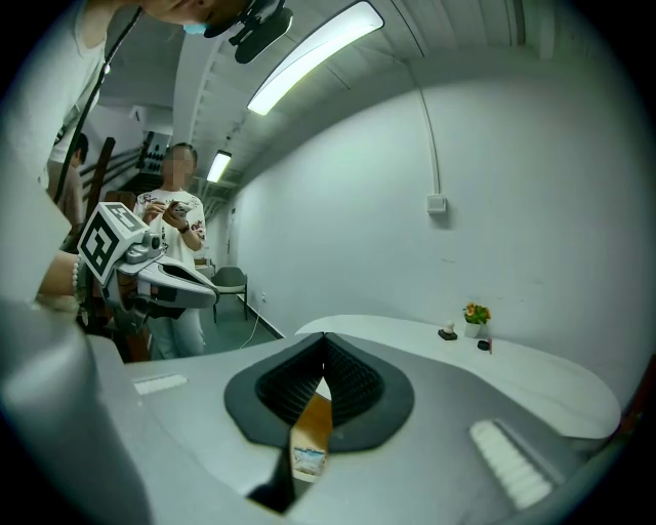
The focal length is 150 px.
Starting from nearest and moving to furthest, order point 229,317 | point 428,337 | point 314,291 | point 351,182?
point 428,337 < point 351,182 < point 314,291 < point 229,317

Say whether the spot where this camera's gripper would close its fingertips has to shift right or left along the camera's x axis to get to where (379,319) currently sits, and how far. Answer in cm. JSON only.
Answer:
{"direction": "right", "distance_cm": 27.1}

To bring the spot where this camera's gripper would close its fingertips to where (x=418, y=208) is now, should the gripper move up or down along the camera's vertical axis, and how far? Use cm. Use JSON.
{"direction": "up", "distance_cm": 30.4}

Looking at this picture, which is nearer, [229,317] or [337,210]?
[337,210]

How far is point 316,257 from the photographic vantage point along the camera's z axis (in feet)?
3.942

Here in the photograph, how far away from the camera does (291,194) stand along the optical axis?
1458 millimetres

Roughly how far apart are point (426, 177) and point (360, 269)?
2.031ft

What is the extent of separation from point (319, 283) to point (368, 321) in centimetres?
55.1

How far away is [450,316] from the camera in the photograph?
57.9cm

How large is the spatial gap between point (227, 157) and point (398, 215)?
2.360 metres

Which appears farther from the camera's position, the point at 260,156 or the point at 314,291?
the point at 260,156

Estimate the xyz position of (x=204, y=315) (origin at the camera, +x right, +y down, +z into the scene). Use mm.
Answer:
(-1862, 855, 1928)

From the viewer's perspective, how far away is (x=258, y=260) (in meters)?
1.990

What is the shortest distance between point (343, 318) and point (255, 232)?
1.860 m

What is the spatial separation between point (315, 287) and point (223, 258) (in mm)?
3495

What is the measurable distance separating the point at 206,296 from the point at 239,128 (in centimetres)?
249.8

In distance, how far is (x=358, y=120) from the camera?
2.975 feet

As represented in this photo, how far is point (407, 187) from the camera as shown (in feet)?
2.358

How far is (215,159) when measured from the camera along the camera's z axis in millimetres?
1732

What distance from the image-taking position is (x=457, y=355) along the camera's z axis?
15.38 inches

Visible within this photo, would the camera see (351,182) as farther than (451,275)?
Yes

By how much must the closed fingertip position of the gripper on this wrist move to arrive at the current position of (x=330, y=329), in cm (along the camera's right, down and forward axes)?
(2.2, 24.0, 50.5)

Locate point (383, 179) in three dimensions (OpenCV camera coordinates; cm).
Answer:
(32.7, -45.6, 80.9)

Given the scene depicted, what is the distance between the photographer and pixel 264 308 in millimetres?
1898

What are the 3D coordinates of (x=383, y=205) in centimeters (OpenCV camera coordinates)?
(31.8, -30.0, 81.7)

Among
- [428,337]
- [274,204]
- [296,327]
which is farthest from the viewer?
[274,204]

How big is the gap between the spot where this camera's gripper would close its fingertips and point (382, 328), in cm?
63.4
